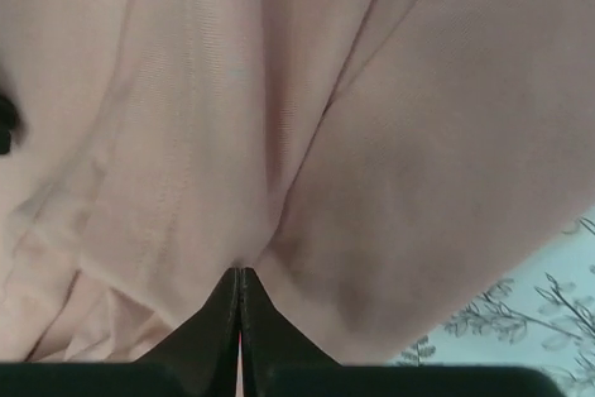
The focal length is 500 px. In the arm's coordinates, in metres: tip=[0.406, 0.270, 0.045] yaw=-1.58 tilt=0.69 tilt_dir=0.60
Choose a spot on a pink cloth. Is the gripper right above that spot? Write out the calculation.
Pink cloth: at (360, 103)
Spot straight below the gripper: (266, 255)
Offset right in the image ≈ 0.027 m
Offset up in the image ≈ 0.051 m
Image right, in the arm's axes = (cos(yaw), sin(yaw)) = (cos(-1.58), sin(-1.58)) = (-0.009, -1.000)
Image up, in the arm's axes = (-sin(yaw), cos(yaw)) = (1.000, -0.009)
Move = offset right · image right + offset up · image up = 0.027 · (-0.009, -1.000) + 0.051 · (1.000, -0.009) = (0.051, -0.027) m
Target = tip + move = (0.406, 0.270) + (0.051, -0.027) = (0.457, 0.243) m
Length of the move = √(0.051² + (-0.027)²) = 0.058 m
Lined up (within 0.02 m)? 0.058 ≥ 0.02, so no
